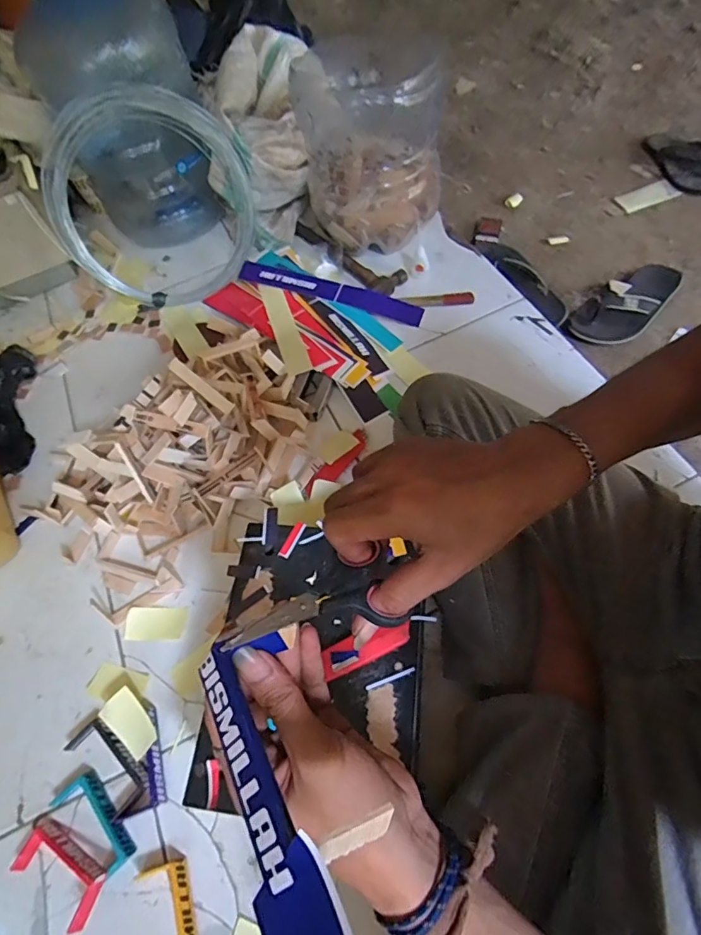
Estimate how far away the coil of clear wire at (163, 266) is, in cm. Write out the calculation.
Edge pixels: (147, 85), (147, 306)
Real span ≈ 39.5 cm
Span in pixels = 306 - 85 = 221 px
Focal length ≈ 510 px
Depth = focal length × real span / span in pixels = 510 × 39.5 / 221 = 91.2 cm
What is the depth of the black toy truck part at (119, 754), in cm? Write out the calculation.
Edge pixels: (75, 734), (138, 809)
Real span ≈ 11.5 cm
Span in pixels = √((138 - 75)² + (809 - 734)²) = 98 px
Depth = focal length × real span / span in pixels = 510 × 11.5 / 98 = 59.8 cm
